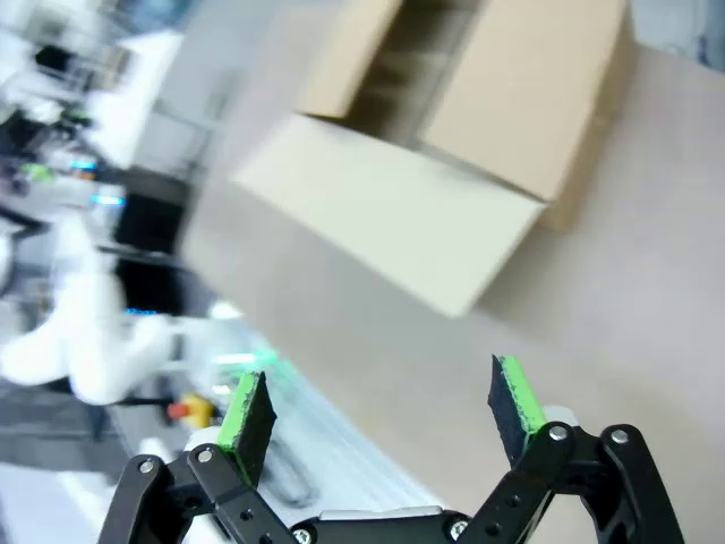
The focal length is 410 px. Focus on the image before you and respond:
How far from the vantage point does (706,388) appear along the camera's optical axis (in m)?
0.281

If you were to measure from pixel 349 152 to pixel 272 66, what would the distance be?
0.453 metres

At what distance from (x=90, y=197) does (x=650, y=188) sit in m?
1.771

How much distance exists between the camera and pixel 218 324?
2.734 feet

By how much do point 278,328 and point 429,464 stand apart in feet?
1.023

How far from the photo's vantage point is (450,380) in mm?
451

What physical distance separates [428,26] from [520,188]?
358 millimetres

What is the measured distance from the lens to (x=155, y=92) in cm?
133.4

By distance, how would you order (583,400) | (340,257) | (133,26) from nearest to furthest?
(583,400) → (340,257) → (133,26)

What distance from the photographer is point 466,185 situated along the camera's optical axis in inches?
13.81

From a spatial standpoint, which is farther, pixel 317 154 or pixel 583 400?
pixel 317 154

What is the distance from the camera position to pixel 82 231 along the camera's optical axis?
61.65 inches

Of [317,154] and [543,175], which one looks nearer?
[543,175]

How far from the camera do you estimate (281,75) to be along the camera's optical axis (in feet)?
2.362

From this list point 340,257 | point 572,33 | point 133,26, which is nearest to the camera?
point 572,33

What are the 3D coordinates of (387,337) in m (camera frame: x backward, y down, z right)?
(-0.510, 0.070, 0.031)

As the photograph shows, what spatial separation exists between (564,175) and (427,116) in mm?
259

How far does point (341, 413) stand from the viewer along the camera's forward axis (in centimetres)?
53.7

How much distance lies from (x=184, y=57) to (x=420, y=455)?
3.358m

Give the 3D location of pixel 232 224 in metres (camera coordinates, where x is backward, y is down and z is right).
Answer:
(-0.740, -0.104, -0.244)

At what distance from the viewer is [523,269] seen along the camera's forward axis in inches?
16.42

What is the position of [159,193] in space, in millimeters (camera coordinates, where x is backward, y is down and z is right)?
(-1611, -379, -884)
